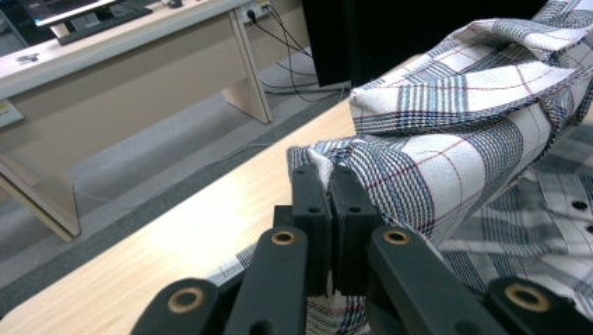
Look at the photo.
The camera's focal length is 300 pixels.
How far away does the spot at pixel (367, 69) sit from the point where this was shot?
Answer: It's roughly 5.3 feet from the lens.
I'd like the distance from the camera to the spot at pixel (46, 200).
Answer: 4.5 feet.
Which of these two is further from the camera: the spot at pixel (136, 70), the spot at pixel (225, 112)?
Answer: The spot at pixel (225, 112) sits farther back.
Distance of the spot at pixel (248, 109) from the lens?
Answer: Close to 6.6 feet.
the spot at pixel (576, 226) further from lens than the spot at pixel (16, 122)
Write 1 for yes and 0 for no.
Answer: 0
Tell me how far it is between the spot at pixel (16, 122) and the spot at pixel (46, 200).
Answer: Roughly 1.3 feet in a straight line.
